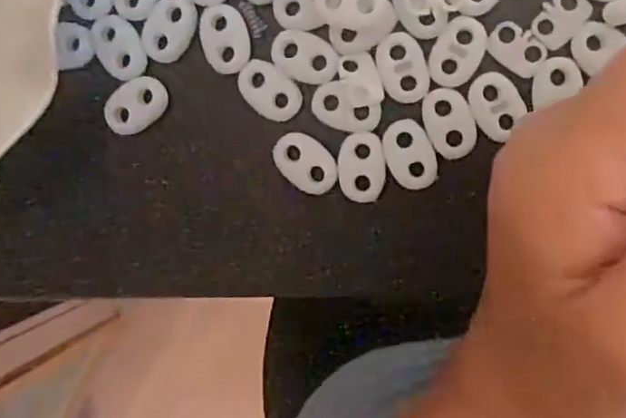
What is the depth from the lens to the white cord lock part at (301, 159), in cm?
21.1
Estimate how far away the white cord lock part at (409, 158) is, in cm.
20.7
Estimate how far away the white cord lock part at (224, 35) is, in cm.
21.3
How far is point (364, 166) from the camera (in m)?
0.207
